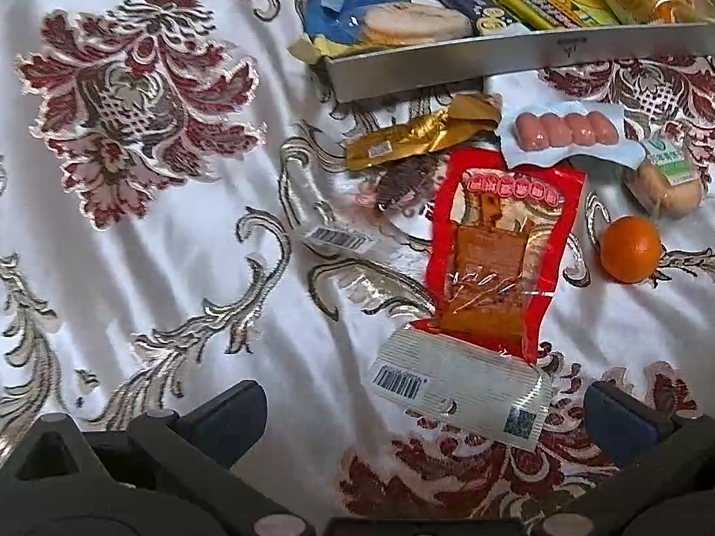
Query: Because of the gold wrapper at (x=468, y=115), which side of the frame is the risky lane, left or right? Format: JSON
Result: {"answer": "right"}
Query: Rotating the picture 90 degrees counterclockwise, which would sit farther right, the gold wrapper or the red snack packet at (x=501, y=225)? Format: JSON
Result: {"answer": "the red snack packet"}
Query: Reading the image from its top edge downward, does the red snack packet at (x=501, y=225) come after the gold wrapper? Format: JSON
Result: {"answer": "yes"}
